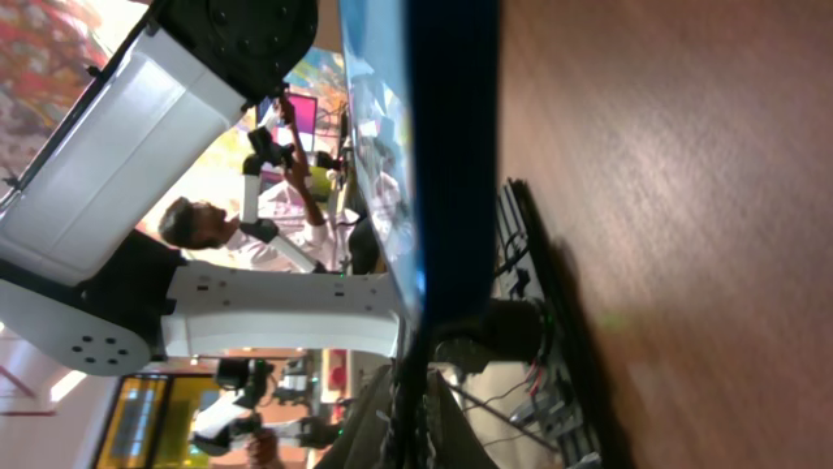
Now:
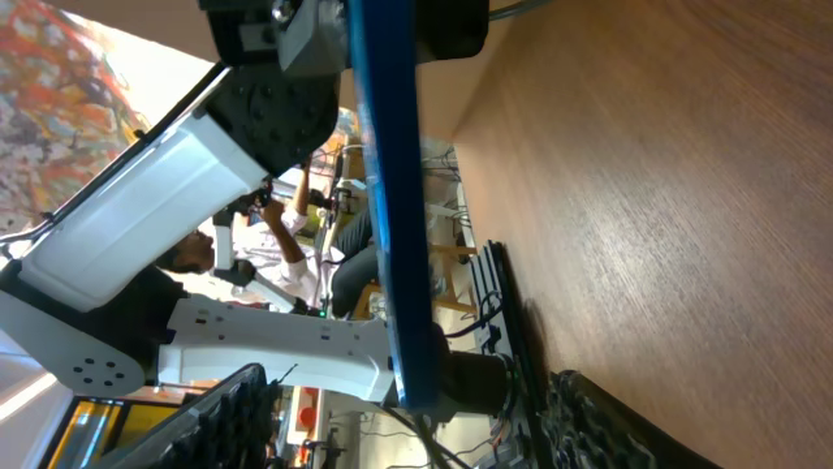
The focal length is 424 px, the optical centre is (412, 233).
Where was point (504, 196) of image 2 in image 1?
[521, 128]
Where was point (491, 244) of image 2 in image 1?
[511, 182]
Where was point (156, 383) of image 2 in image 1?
[166, 357]
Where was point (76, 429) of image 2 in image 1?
[126, 403]
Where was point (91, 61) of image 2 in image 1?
[78, 40]
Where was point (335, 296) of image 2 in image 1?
[353, 257]
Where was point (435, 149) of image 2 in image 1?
hidden
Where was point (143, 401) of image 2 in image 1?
[186, 374]
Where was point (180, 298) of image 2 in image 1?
[178, 266]
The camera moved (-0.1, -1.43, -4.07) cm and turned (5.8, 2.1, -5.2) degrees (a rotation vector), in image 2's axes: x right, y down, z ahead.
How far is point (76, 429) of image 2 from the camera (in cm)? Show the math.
Same point in image 1: (126, 403)
Lens distortion: small
With the camera's turn undone = (126, 403) rotated by (-5.8, -2.1, 5.2) degrees = (72, 431)
Shift in x = 72 - 76 = -4 px, too small to triangulate
Depth ~ 358.6 cm
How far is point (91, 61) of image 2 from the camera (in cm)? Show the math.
Same point in image 1: (78, 40)
Lens distortion: small
With the camera's turn undone = (78, 40) rotated by (-5.8, -2.1, 5.2) degrees = (84, 56)
Shift in x = 84 - 91 = -7 px, too small to triangulate
Depth ~ 229.5 cm
